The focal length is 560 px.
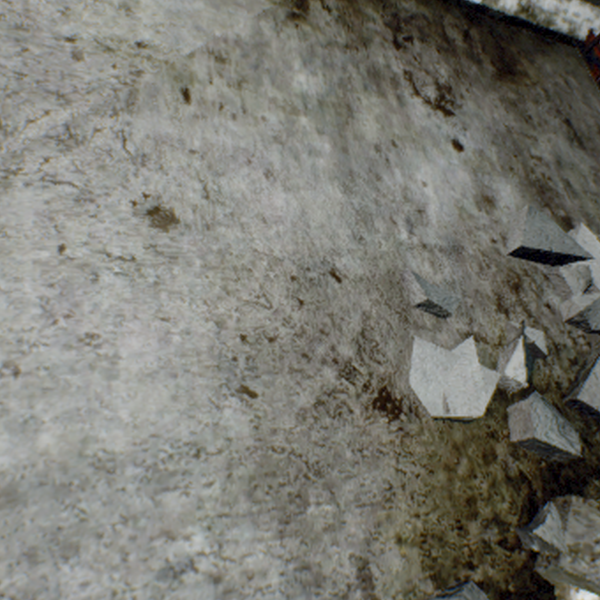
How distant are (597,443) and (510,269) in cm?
42

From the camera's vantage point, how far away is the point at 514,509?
103 centimetres

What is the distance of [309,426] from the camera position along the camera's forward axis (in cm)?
94

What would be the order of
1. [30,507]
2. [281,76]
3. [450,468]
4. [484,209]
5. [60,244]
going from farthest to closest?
[484,209] > [281,76] > [450,468] > [60,244] > [30,507]

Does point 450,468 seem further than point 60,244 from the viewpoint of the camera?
Yes

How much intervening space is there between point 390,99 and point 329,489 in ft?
3.20

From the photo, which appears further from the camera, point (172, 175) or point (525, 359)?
point (525, 359)

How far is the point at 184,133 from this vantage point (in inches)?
42.9

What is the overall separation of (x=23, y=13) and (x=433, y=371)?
1.01 meters

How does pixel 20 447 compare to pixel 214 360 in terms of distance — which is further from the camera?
pixel 214 360

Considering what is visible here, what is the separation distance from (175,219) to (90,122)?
23 cm

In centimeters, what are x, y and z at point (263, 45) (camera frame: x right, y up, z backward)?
(-8, 60, -130)

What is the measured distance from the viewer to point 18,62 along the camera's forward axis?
39.7 inches

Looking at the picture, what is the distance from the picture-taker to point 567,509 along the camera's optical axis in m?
1.01

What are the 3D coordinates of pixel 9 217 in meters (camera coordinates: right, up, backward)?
(-0.43, 0.13, -0.89)

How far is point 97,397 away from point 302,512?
34cm

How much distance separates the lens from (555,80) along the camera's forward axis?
186 cm

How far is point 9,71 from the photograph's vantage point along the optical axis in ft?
3.26

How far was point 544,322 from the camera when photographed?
4.20 feet

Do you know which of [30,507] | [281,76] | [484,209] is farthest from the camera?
[484,209]

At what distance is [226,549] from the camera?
0.81 m

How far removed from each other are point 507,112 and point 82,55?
1.18 meters

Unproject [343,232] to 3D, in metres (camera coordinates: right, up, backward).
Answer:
(0.09, 0.14, -1.15)
